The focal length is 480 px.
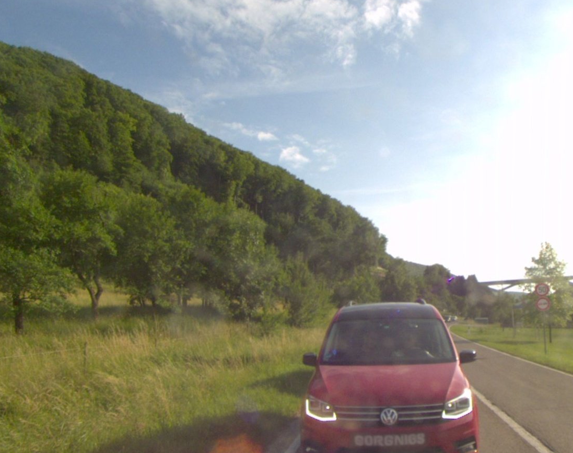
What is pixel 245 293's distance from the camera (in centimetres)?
2431

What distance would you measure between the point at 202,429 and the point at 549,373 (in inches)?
420

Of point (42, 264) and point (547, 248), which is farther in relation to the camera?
point (547, 248)

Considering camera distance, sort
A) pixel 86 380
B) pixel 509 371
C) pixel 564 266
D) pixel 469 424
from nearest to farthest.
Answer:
pixel 469 424 < pixel 86 380 < pixel 509 371 < pixel 564 266

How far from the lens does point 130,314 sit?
2755 centimetres

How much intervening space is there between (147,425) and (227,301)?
18097 mm

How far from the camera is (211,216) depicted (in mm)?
32372

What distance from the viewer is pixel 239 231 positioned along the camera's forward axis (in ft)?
97.6

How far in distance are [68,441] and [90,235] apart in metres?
16.3

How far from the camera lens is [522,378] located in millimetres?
11402

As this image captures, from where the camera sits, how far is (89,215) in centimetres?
2414

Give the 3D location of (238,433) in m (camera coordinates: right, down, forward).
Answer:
(-0.64, 2.75, 6.19)

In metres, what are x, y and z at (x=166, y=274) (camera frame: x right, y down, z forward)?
(-6.15, 2.70, 27.07)

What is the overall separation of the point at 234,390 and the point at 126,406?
2314 millimetres

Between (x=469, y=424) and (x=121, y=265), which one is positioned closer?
(x=469, y=424)

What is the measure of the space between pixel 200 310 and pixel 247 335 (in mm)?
9469

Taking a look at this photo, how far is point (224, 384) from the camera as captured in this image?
10394mm

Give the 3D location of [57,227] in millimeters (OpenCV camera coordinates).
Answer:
(-8297, 257, 20215)

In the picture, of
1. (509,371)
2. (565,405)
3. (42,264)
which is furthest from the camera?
(42,264)

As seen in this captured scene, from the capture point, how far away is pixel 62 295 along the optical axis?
2146cm

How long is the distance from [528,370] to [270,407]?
8.94m

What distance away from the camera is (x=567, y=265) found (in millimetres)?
33328

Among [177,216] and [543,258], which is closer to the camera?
[177,216]
